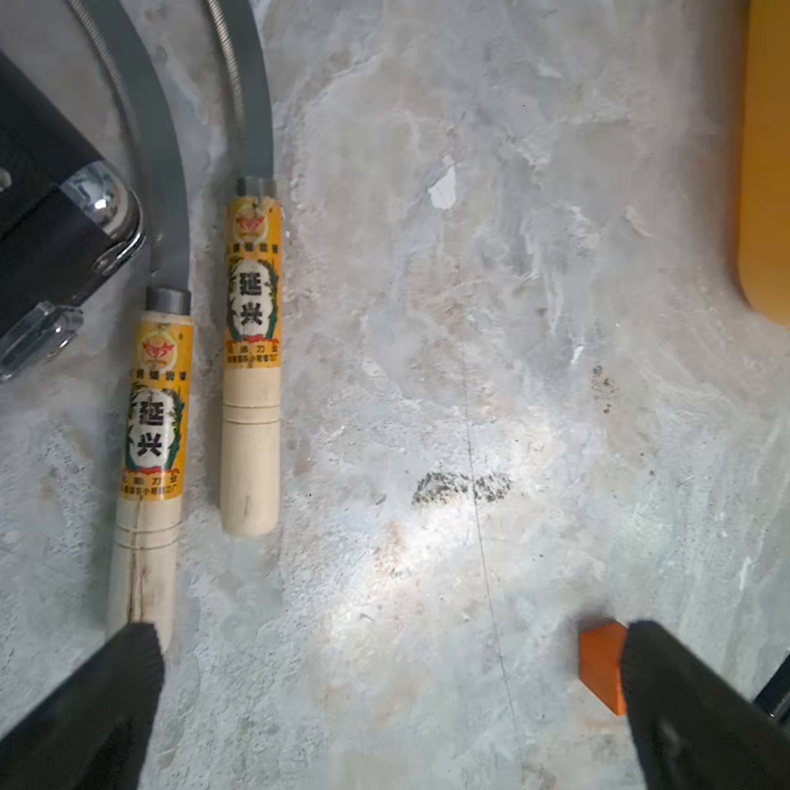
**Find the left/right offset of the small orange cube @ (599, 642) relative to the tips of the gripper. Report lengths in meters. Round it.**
Right 0.12 m.

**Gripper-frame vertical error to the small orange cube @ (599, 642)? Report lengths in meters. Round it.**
Down 0.18 m.

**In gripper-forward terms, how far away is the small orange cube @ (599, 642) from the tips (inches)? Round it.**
5 in.

